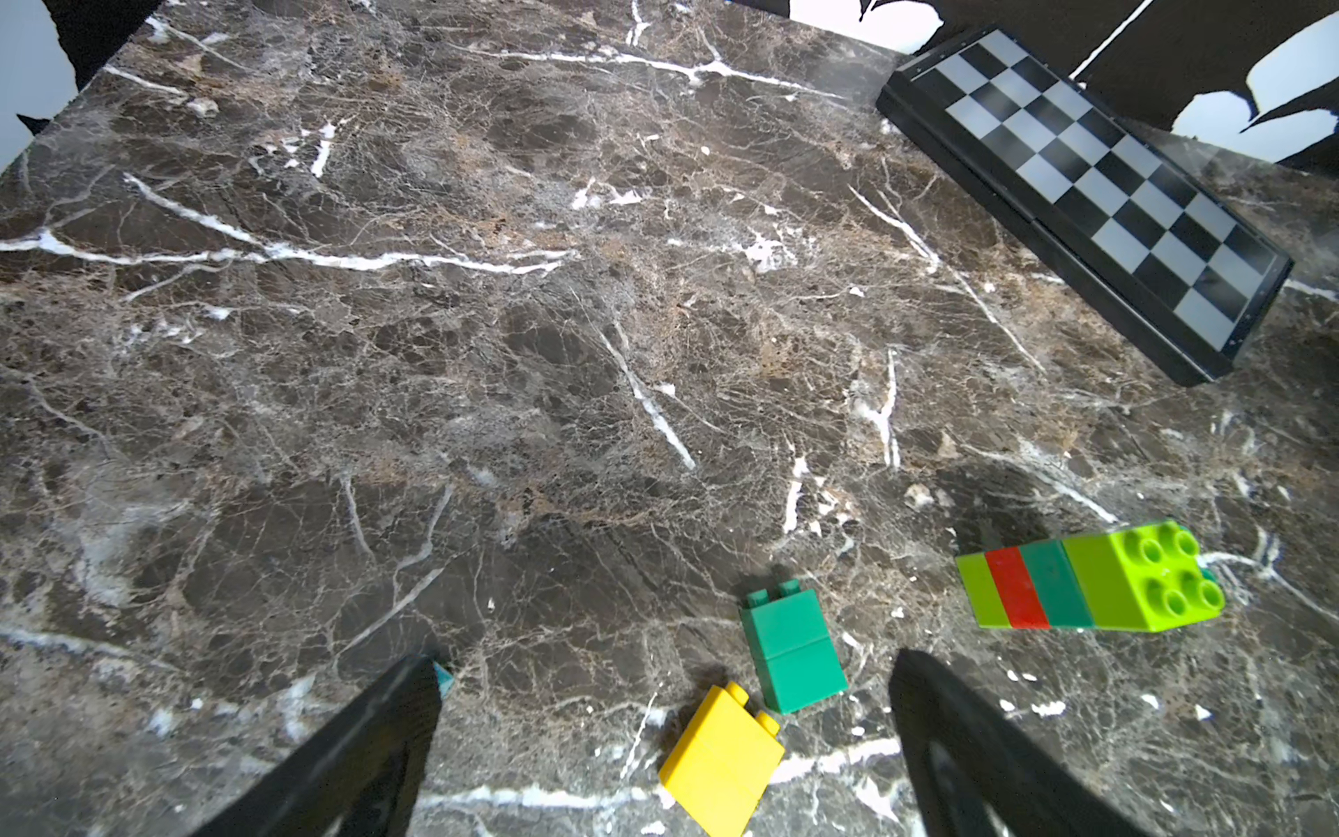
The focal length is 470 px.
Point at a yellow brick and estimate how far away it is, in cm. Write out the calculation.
Location: (727, 754)
Opposite edges: (682, 735), (766, 786)
Span in pixels = √((766 − 682)² + (786 − 735)²) = 98 px
True span ≈ 3.5 cm
Distance from the camera = focal length × true span ÷ span in pixels = 470 × 3.5 ÷ 98 = 16.8 cm
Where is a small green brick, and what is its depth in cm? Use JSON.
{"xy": [1146, 585], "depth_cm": 16.6}
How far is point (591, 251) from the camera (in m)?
0.277
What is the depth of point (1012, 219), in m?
0.337
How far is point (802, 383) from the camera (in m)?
0.266
